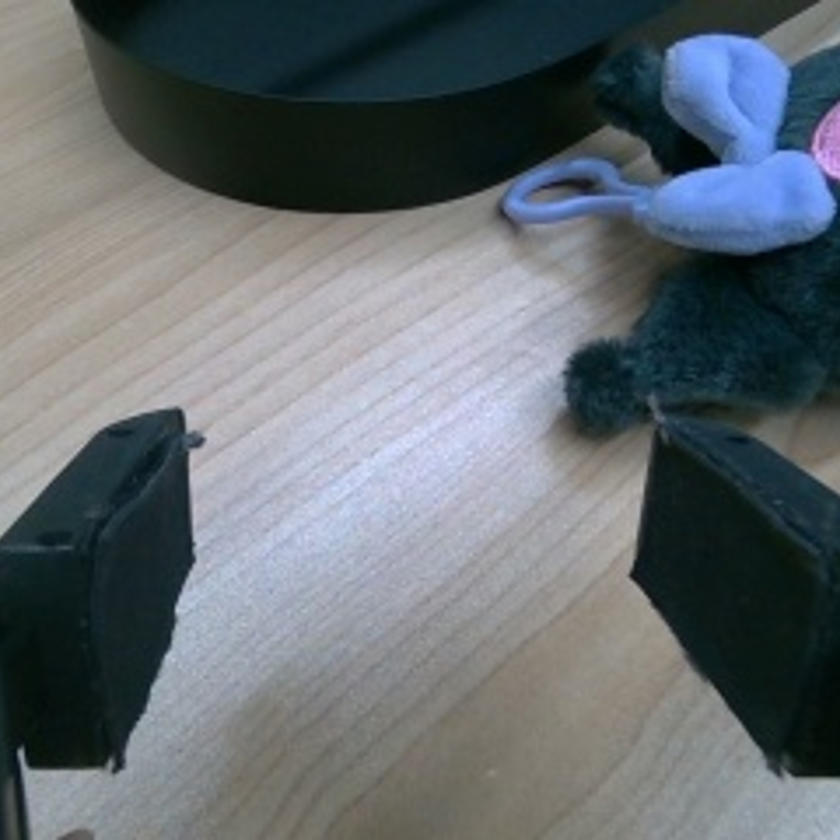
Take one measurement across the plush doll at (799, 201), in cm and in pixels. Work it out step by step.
Actual size ≈ 6.3 cm
Opposite edges: (783, 66), (822, 389)
Size in pixels = sqrt((822 - 783)^2 + (389 - 66)^2) = 325 px
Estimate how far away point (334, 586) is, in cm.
13.4
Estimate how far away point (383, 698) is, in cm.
12.3
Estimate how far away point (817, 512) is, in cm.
7.0
